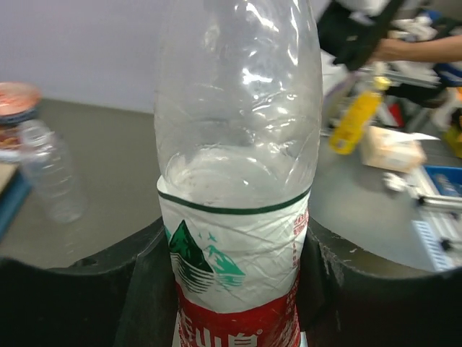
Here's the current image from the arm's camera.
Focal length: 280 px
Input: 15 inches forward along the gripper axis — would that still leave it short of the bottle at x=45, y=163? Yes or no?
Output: No
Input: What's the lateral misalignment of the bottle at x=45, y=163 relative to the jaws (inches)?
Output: 10.7 inches left.
